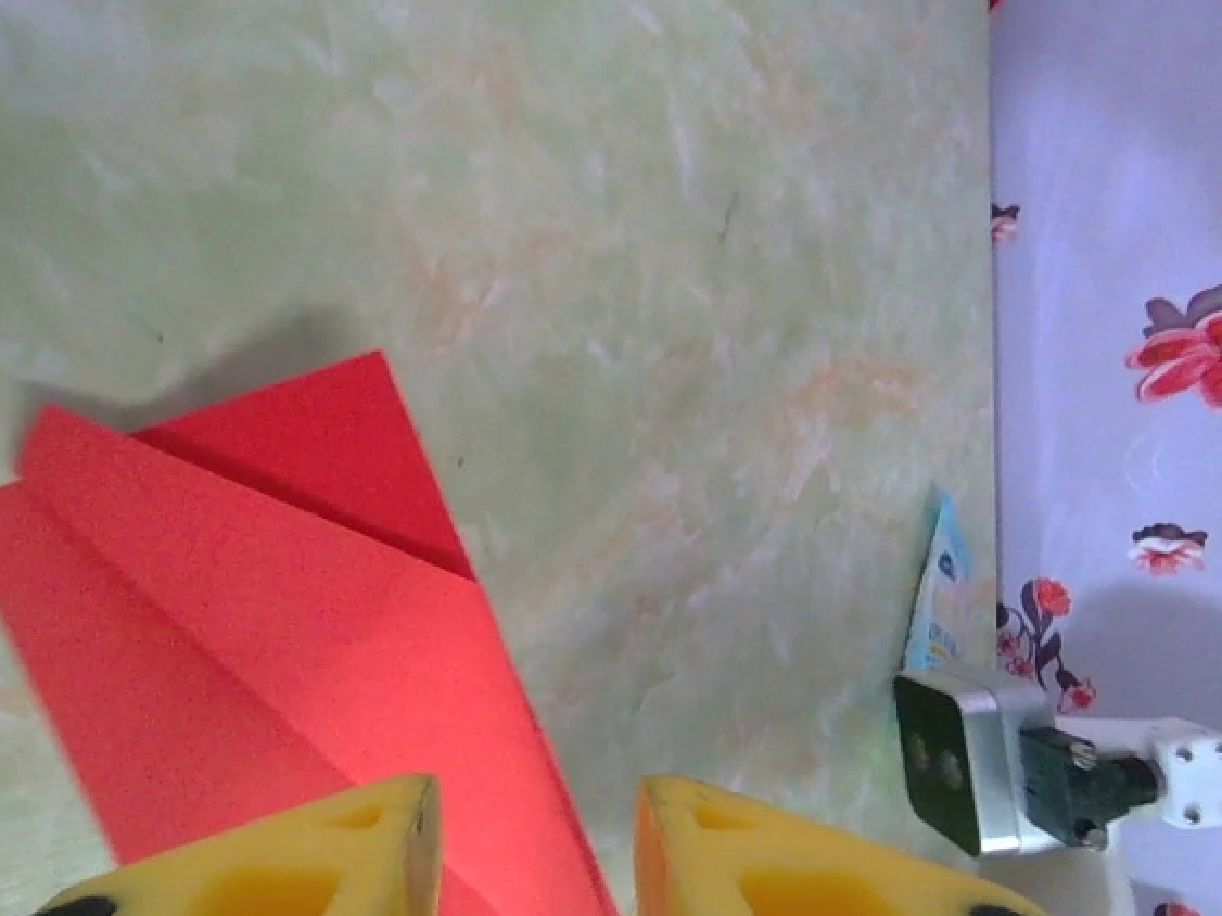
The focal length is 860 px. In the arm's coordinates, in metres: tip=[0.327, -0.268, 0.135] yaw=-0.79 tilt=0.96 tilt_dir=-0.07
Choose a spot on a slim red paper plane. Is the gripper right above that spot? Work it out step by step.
Slim red paper plane: pixel (239, 600)
Where the gripper would land: (124, 657)
Offset right in the image ≈ 0.019 m
Offset up in the image ≈ 0.012 m
Image right, in the arm's axes = (cos(yaw), sin(yaw)) = (cos(-0.79), sin(-0.79)) = (0.704, -0.710)
Image up, in the arm's axes = (-sin(yaw), cos(yaw)) = (0.710, 0.704)
Move = offset right × image right + offset up × image up = 0.019 × (0.704, -0.710) + 0.012 × (0.710, 0.704) = (0.022, -0.005) m
Target = tip + move = (0.327, -0.268) + (0.022, -0.005) = (0.349, -0.273) m
Length of the move = √(0.022² + (-0.005)²) = 0.023 m
Lined up (within 0.02 m)? 0.023 ≥ 0.02, so no
